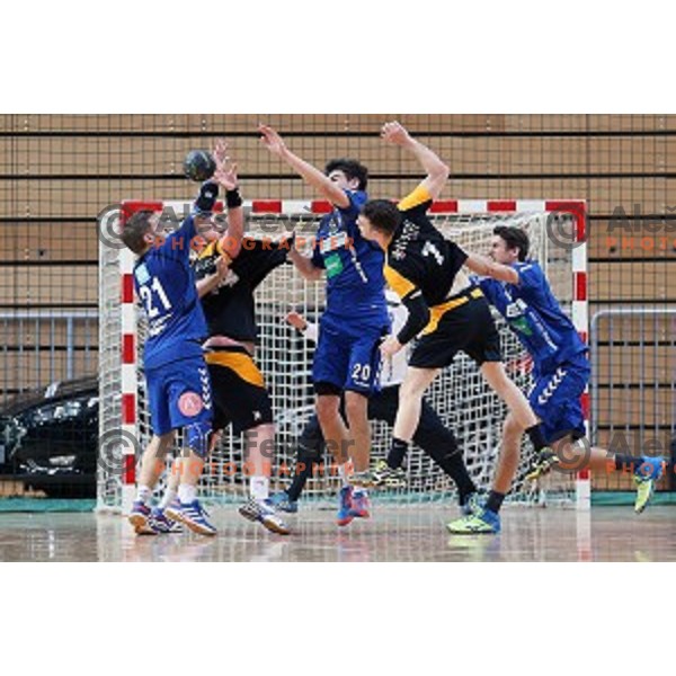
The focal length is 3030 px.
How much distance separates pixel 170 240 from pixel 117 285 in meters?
6.31

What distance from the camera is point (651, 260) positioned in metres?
29.5

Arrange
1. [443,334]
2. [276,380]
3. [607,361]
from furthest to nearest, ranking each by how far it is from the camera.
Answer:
1. [607,361]
2. [276,380]
3. [443,334]

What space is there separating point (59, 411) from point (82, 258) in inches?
171

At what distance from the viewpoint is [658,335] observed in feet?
91.2

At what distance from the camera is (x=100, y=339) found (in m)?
23.0

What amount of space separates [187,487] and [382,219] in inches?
71.5

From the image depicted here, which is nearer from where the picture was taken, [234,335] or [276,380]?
[234,335]

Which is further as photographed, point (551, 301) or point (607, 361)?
point (607, 361)

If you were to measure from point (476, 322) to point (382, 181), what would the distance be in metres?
12.5

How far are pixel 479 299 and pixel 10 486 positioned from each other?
11.0 metres

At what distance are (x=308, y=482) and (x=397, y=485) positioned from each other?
26.0 ft

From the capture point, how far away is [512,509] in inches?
907

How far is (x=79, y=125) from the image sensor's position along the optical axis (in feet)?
97.6

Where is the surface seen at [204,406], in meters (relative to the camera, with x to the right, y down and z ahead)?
(-0.73, 0.37, 16.55)

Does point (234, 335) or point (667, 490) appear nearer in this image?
point (234, 335)

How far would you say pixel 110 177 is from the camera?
29641 mm

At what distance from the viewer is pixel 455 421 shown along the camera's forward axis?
23.6 meters

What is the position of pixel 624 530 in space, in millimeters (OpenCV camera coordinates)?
(1758, 1178, 18594)

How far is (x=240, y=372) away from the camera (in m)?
17.5

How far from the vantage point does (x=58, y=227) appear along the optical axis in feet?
97.0

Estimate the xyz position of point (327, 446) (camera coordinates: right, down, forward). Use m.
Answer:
(-0.08, 0.76, 21.30)

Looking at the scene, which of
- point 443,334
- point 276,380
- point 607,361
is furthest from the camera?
point 607,361
